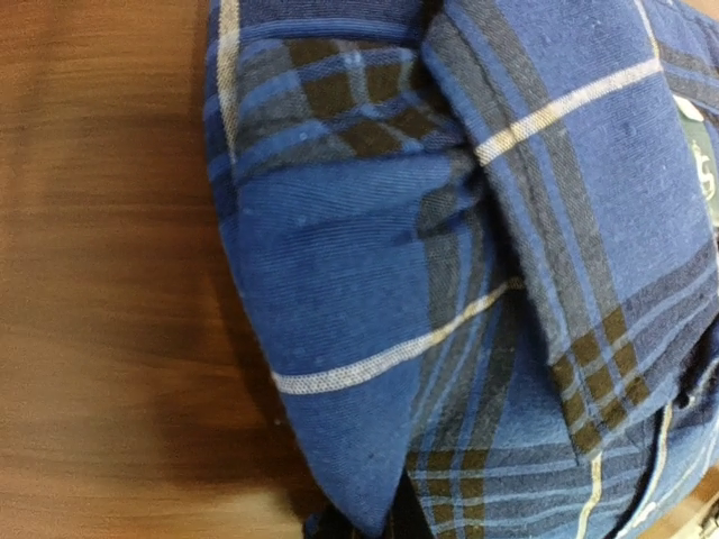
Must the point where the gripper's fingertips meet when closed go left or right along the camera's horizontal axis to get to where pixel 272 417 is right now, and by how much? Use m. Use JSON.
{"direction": "left", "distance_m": 0.026}

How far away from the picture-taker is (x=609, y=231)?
6.3 centimetres

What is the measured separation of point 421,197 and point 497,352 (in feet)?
0.13

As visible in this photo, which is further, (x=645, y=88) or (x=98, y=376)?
(x=98, y=376)

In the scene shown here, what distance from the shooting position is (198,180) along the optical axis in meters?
0.07

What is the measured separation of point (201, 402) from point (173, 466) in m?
0.02

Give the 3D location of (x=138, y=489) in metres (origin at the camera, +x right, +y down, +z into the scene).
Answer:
(-0.067, 0.060, 0.084)

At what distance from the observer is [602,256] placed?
0.07 m

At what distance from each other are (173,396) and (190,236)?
0.132 feet

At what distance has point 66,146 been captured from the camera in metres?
0.06

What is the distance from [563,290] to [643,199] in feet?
0.09

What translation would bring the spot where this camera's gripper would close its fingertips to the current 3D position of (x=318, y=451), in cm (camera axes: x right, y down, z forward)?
(-1.0, -2.4, -3.4)

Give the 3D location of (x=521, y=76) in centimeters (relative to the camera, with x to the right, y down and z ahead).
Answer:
(2.6, -3.4, 5.4)

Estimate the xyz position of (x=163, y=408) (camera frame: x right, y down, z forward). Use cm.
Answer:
(-5.2, 3.2, 8.2)

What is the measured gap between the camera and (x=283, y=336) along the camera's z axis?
0.05m

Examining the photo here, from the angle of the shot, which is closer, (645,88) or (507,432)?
(645,88)

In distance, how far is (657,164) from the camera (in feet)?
0.19

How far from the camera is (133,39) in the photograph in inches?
2.45

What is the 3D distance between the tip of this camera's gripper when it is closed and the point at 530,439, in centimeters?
4.3

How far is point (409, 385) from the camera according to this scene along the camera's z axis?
60 mm

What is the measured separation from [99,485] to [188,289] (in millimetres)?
70

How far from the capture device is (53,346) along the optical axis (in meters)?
0.07

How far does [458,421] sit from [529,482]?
33 millimetres

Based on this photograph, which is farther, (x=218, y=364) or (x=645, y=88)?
(x=218, y=364)

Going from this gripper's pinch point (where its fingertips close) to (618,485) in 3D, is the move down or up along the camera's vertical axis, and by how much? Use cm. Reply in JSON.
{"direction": "down", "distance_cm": 2.1}
